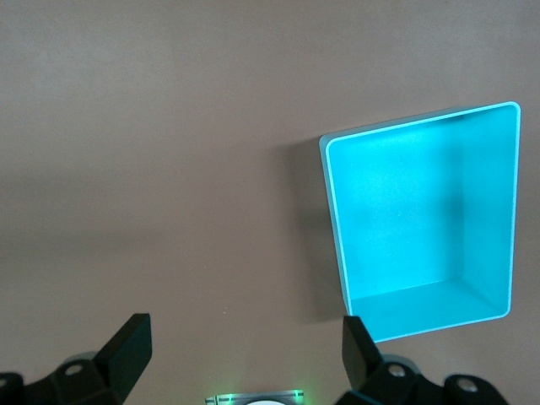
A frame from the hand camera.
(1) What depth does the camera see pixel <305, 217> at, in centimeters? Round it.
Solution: 53
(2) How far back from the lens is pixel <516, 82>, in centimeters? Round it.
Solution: 48
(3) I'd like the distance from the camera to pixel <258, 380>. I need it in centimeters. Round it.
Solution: 64
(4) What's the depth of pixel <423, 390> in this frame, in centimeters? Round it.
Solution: 10
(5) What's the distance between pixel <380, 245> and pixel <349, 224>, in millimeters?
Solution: 70
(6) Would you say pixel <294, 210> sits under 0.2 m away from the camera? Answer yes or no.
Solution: No
